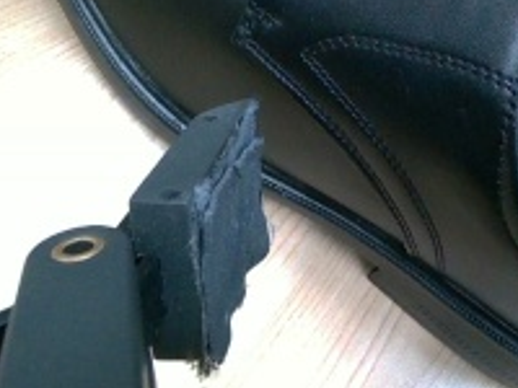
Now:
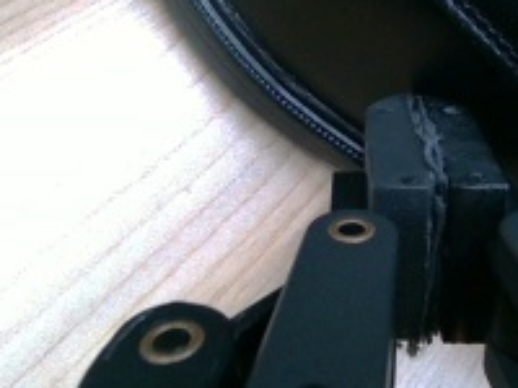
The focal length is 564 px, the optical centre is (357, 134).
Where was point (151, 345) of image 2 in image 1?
on the gripper
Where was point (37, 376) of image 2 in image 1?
hidden
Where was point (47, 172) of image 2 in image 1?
[19, 194]
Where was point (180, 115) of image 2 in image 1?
[113, 149]
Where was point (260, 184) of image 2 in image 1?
hidden
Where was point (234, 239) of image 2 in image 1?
hidden
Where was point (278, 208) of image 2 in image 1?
hidden
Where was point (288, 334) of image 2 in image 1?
on the gripper
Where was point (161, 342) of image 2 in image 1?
on the gripper
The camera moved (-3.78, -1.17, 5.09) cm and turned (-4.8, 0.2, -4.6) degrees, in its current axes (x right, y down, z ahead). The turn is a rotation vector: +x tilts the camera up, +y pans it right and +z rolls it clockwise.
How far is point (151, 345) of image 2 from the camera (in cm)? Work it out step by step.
Same point in image 1: it moves with the camera, so can't triangulate
Depth ≈ 5.7 cm
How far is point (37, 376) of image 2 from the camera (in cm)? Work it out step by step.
Same point in image 1: hidden, so can't triangulate
Depth ≈ 10.4 cm
